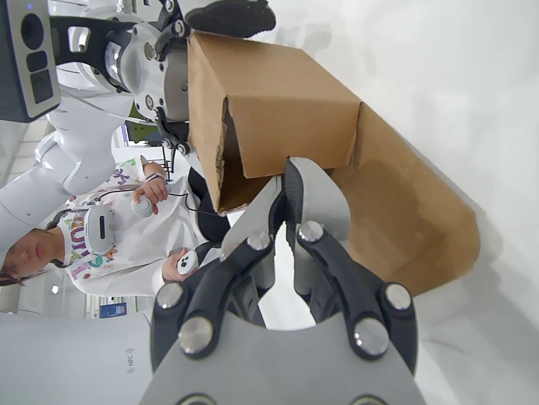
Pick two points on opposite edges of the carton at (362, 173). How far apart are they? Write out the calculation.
True span ≈ 17.3 cm
Edge pixels: (189, 101), (475, 221)
Apparent span = √((475 − 189)² + (221 − 101)²) = 310 px
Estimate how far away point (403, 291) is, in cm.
7.1
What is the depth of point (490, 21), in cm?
7.9
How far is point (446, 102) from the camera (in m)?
0.10
